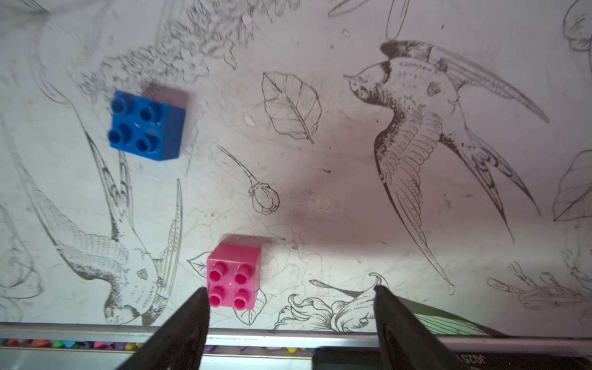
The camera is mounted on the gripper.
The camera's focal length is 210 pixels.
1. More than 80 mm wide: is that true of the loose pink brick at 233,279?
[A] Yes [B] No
B
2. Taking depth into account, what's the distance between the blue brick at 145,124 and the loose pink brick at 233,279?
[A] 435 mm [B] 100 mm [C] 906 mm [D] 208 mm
B
